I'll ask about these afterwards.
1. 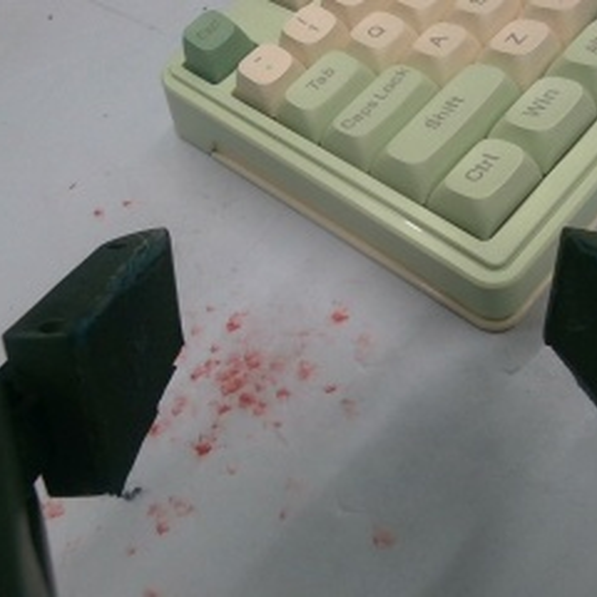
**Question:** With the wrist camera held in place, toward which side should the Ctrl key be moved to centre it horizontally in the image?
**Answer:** Left

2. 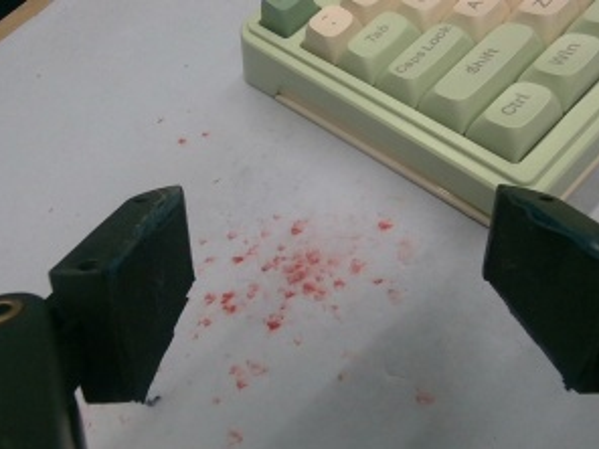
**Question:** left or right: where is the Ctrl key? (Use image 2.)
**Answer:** Right

